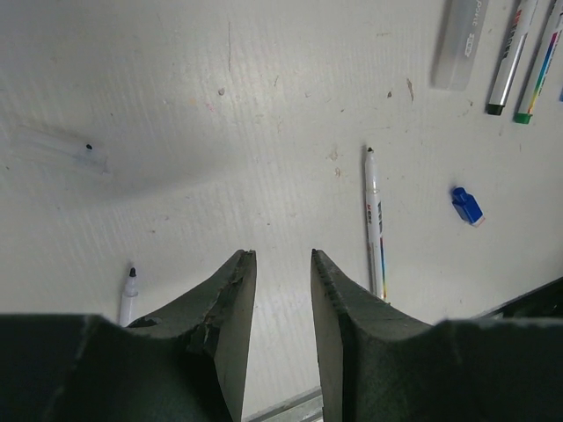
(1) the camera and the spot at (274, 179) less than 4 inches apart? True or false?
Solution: False.
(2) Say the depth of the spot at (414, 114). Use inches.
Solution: I'd say 9.3 inches.
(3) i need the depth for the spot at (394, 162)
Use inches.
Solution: Close to 9.6 inches.
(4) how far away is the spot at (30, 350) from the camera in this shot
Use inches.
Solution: About 1.3 inches from the camera.
